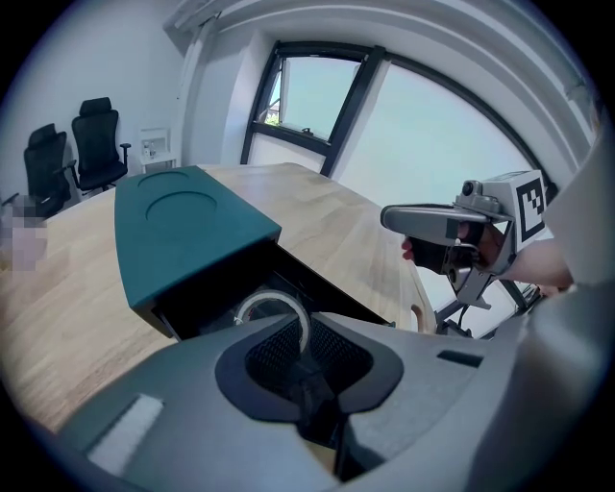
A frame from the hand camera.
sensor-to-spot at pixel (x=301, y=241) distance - 0.272 metres
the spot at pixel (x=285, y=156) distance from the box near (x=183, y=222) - 1.394 metres
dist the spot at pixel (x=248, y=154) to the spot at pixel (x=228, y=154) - 0.242 metres
